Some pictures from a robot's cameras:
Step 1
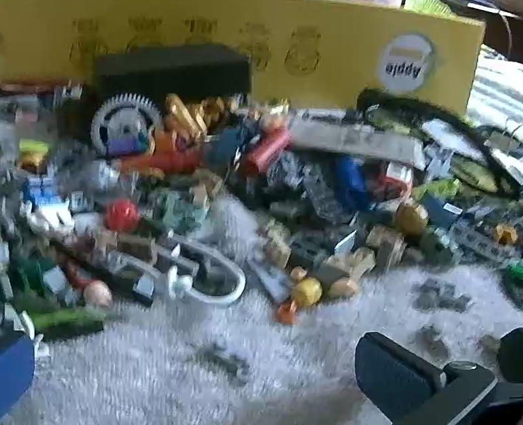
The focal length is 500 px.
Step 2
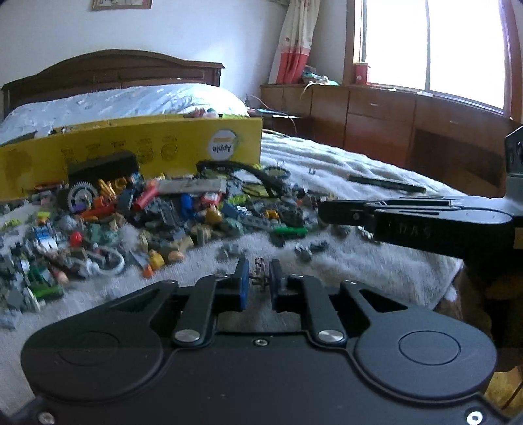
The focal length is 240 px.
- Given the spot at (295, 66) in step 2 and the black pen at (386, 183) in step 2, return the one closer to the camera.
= black pen at (386, 183) in step 2
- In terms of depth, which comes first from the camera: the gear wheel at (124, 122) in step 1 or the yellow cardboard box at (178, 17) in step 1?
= gear wheel
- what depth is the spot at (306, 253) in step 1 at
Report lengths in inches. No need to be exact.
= 8
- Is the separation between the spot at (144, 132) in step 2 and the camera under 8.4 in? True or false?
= False
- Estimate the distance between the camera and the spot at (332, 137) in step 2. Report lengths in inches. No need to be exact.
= 67
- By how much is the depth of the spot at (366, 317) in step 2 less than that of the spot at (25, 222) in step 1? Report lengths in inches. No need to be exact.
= 5
